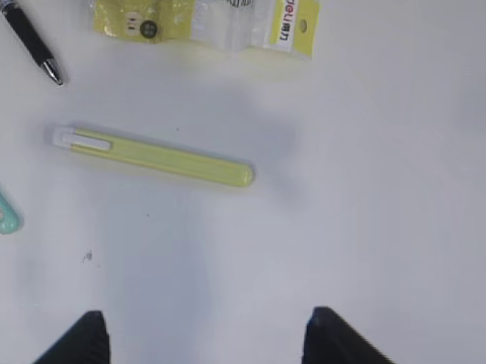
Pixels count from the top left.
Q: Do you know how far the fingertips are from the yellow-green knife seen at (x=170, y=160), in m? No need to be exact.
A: 0.20
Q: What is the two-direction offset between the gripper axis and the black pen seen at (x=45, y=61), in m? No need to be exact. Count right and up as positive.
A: -0.10, 0.03
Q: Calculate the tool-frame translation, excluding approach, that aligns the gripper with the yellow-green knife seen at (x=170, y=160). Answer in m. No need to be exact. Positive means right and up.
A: -0.02, -0.02
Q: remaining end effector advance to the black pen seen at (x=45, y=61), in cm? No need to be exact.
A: 23
